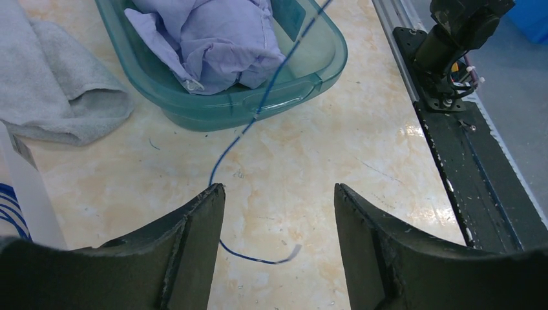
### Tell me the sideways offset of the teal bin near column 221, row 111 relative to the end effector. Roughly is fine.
Left by 5 centimeters

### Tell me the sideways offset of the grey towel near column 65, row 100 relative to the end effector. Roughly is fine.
Left by 22 centimeters

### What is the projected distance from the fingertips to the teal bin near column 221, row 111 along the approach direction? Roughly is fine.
11 centimeters

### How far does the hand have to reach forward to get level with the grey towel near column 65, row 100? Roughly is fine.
15 centimeters

